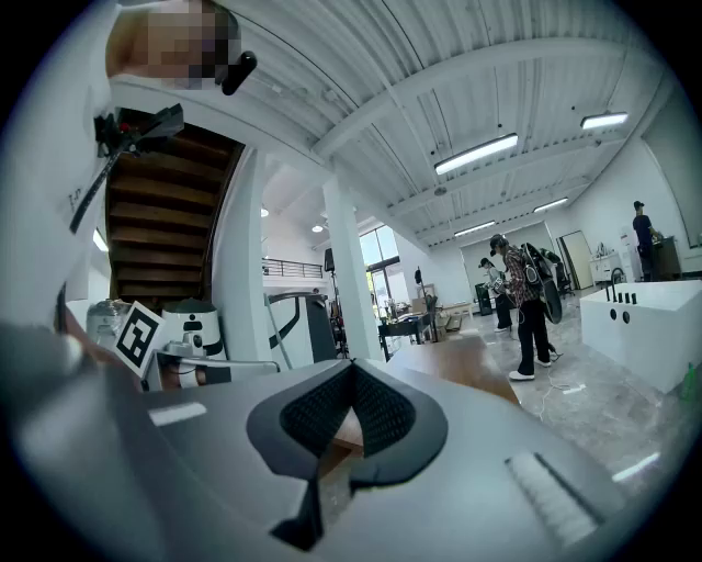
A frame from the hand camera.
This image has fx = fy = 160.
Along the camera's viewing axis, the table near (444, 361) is 75.7 centimeters out.
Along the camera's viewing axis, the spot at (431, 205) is 314.4 centimeters out.
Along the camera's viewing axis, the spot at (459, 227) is 377.4 centimeters out.
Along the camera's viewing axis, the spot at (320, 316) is 162.6 centimeters out.
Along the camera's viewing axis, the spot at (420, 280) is 321.2 centimeters out.
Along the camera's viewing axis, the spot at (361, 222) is 707.4 centimeters out.
